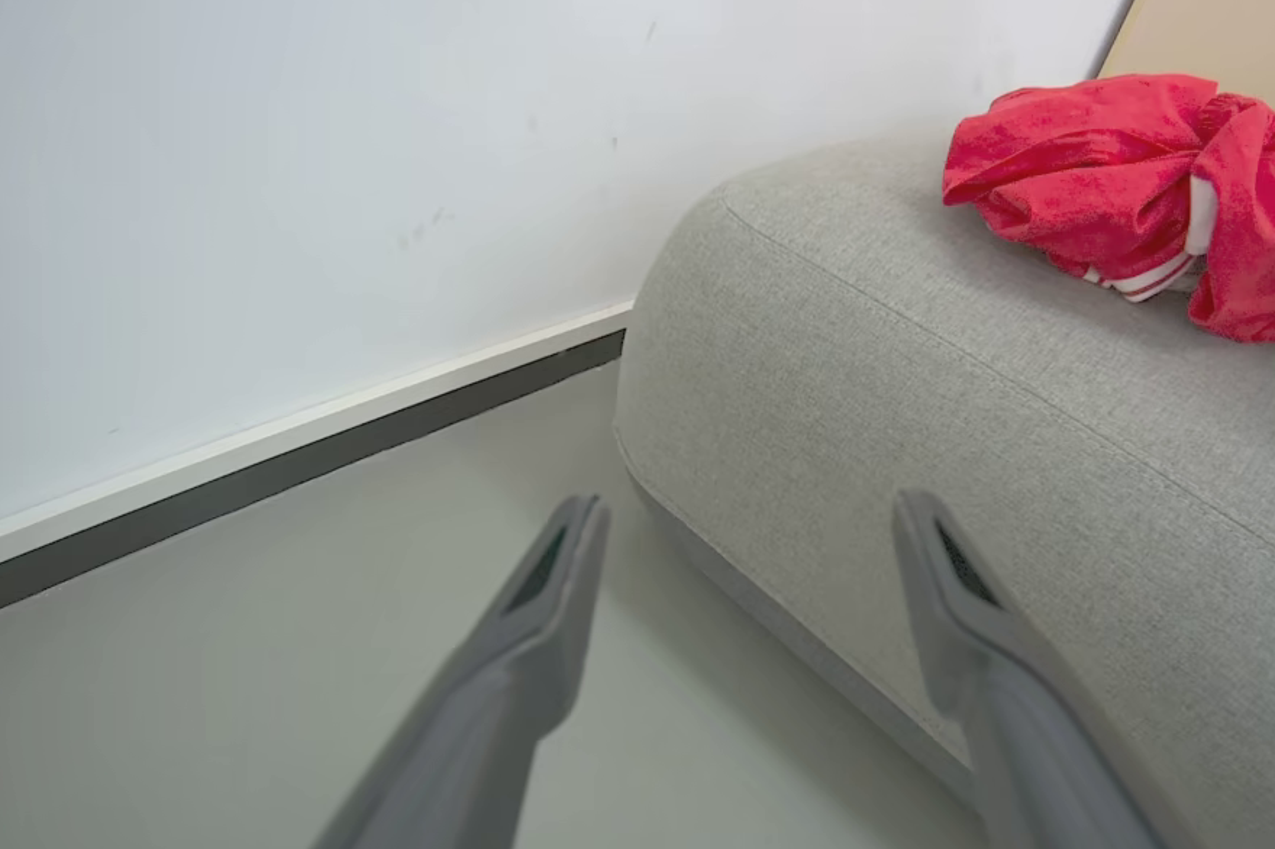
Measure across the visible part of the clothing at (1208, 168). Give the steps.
True size ≈ 9.6 cm
Edges: (1174, 287), (1230, 94)
Apparent size = √((1230 - 1174)² + (287 - 94)²) = 201 px
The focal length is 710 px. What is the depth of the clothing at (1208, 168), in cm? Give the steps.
Distance from the camera = focal length × true size / apparent size = 710 × 9.6 / 201 = 33.9 cm
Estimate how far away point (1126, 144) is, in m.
0.356
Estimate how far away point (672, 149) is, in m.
0.717
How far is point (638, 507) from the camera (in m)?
0.673
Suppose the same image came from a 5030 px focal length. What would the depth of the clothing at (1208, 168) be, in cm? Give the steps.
Distance from the camera = focal length × true size / apparent size = 5030 × 9.6 / 201 = 240.2 cm
